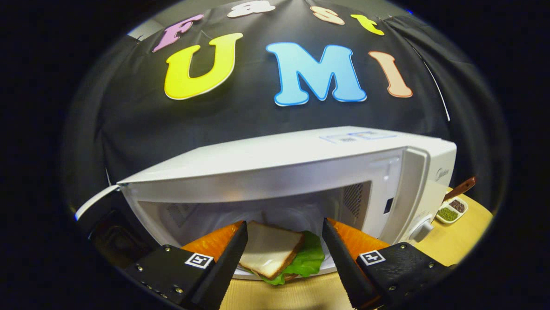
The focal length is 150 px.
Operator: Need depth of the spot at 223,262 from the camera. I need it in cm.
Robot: 6.9 cm
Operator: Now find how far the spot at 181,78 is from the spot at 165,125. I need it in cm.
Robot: 19.4 cm
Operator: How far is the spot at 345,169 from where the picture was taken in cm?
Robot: 10.1 cm
